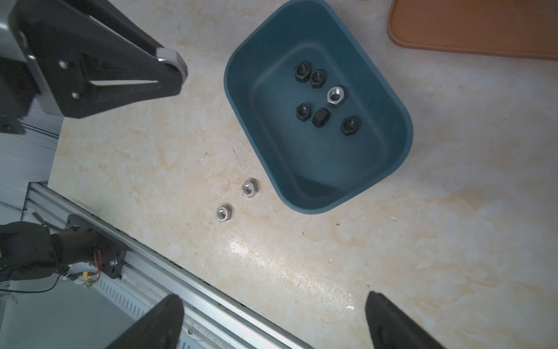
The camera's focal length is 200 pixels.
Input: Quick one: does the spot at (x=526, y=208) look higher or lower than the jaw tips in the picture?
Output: higher
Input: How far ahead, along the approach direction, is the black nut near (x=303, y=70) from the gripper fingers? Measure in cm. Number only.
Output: 28.1
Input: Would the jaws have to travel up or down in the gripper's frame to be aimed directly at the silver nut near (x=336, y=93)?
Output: up
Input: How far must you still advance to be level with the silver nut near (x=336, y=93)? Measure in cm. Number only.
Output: 25.0
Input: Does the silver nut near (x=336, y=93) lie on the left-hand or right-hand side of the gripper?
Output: right
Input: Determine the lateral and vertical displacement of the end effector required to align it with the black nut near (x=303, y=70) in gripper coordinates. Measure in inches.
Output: 1.6 to the right, 4.0 up
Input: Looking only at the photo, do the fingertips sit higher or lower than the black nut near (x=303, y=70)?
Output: lower
